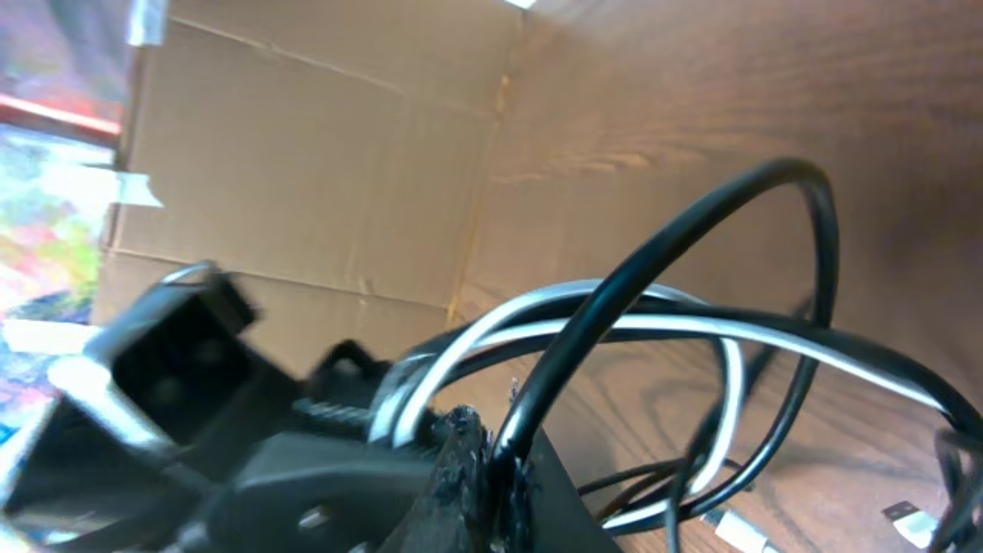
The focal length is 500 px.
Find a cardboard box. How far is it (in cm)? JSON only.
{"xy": [315, 115], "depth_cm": 86.7}
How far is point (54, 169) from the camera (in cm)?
76.0
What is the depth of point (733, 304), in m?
0.371
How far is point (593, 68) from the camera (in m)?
0.645
